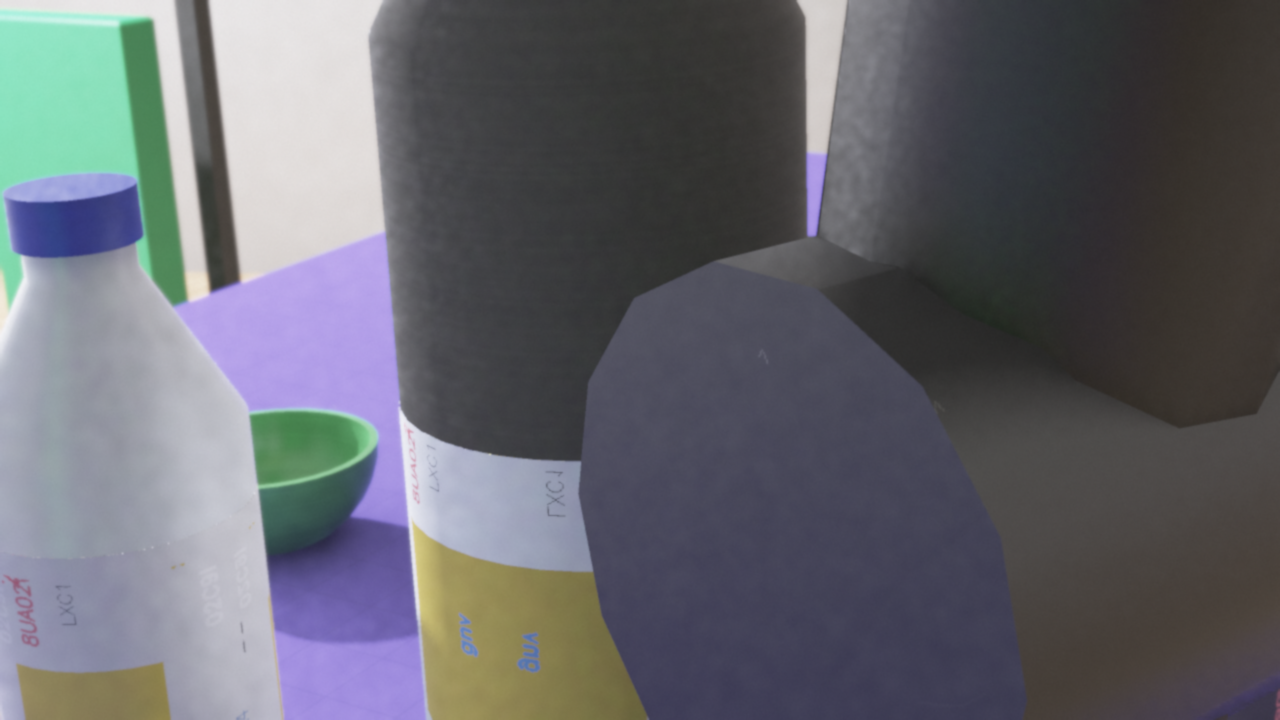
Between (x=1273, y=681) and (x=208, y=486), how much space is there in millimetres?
240

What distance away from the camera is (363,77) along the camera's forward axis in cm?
344.2

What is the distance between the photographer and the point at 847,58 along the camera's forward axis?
255mm

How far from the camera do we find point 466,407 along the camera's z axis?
1.134 feet

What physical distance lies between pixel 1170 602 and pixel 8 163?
7.335 feet

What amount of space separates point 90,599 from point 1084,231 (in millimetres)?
262

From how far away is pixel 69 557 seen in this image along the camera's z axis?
402mm

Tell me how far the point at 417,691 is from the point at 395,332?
24.0 centimetres

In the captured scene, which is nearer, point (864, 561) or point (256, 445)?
point (864, 561)

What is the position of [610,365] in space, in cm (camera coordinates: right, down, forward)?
(-0.5, 0.1, 28.4)

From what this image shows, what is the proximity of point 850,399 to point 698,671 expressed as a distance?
0.214 feet

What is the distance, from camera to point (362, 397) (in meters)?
0.853

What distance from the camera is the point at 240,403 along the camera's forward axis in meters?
0.432

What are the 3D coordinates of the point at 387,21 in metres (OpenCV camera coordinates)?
(-0.048, -0.065, 0.339)

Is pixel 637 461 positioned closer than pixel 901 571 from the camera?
No

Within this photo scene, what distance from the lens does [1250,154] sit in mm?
230

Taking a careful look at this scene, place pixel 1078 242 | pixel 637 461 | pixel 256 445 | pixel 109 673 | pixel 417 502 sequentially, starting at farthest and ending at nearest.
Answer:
1. pixel 256 445
2. pixel 109 673
3. pixel 417 502
4. pixel 637 461
5. pixel 1078 242

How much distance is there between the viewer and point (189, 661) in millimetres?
418

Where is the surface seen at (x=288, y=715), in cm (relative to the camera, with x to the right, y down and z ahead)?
(-11.2, 11.3, 56.4)

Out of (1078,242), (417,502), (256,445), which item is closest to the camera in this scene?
(1078,242)

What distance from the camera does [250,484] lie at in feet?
1.415

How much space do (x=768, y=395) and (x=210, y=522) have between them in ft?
0.666
